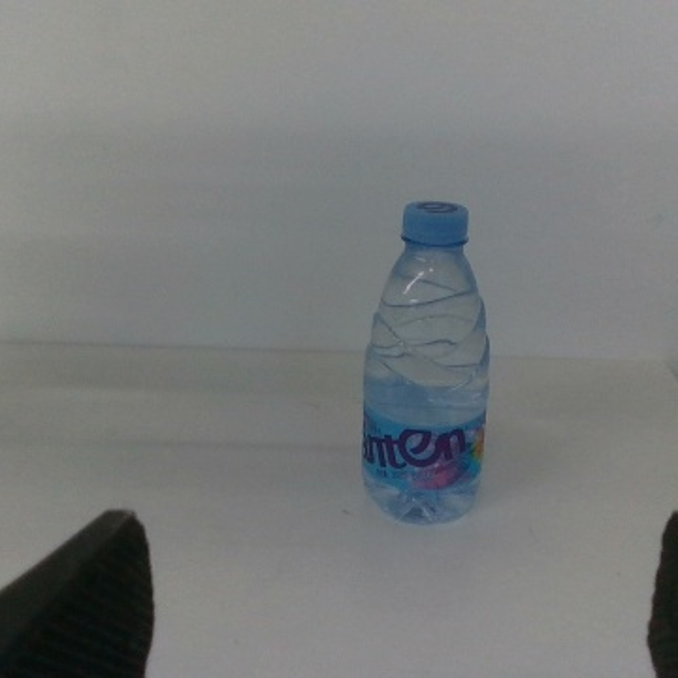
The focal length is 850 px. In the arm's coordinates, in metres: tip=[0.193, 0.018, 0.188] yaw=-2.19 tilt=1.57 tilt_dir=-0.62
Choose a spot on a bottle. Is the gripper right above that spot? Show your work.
Bottle: at (428, 347)
Where the gripper would land: below the picture
Offset right in the picture ≈ 0.027 m
Offset up in the picture ≈ 0.299 m
Picture right, in the arm's axes = (cos(yaw), sin(yaw)) = (cos(-2.19), sin(-2.19)) = (-0.580, -0.814)
Picture up, in the arm's axes = (-sin(yaw), cos(yaw)) = (0.814, -0.580)
Move = offset right · picture right + offset up · picture up = 0.027 · (-0.580, -0.814) + 0.299 · (0.814, -0.580) = (0.228, -0.195) m
New position = tip + move = (0.193, 0.018) + (0.228, -0.195) = (0.421, -0.177) m
Distance to move = √(0.228² + (-0.195)²) = 0.300 m
Lined up (within 0.02 m)? 0.300 ≥ 0.02, so no
